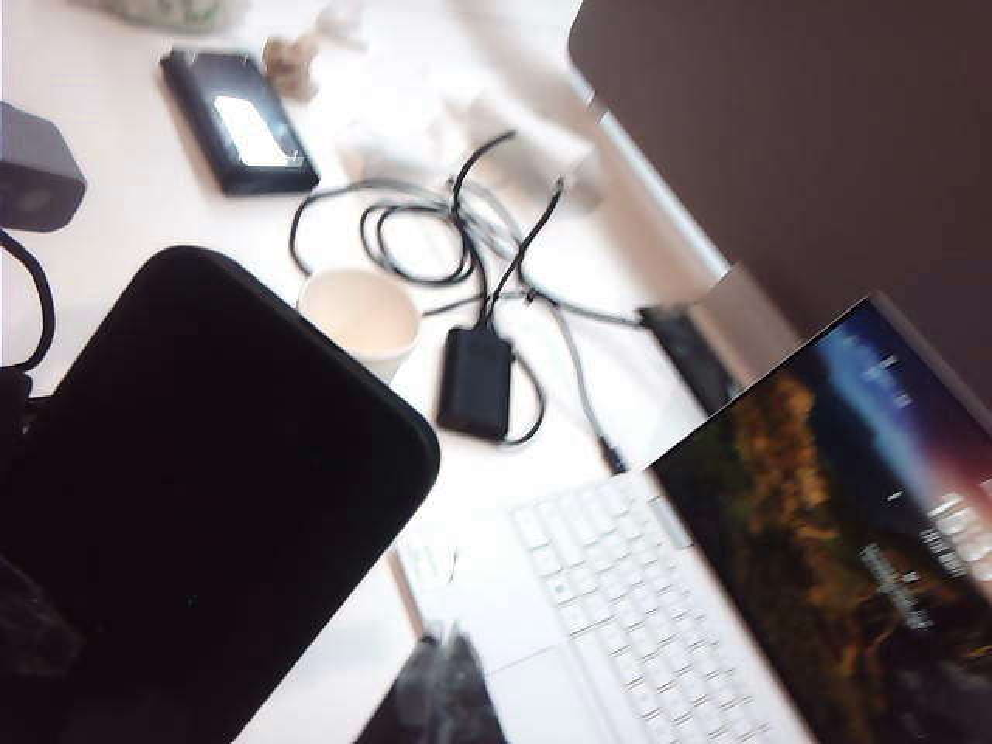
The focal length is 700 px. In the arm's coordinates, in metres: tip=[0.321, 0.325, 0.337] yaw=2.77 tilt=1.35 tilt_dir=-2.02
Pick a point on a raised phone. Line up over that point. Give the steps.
Raised phone: at (200, 498)
Where the gripper would land: below the image
Offset right in the image ≈ -0.045 m
Offset up in the image ≈ 0.050 m
Image right, in the arm's axes = (cos(yaw), sin(yaw)) = (cos(2.77), sin(2.77)) = (-0.932, 0.363)
Image up, in the arm's axes = (-sin(yaw), cos(yaw)) = (-0.363, -0.932)
Move = offset right · image right + offset up · image up = -0.045 · (-0.932, 0.363) + 0.050 · (-0.363, -0.932) = (0.024, -0.063) m
Target = tip + move = (0.321, 0.325) + (0.024, -0.063) = (0.345, 0.262) m
Distance to move = √(0.024² + (-0.063)²) = 0.067 m
Lined up to begin with (within 0.02 m)? 0.067 ≥ 0.02, so no
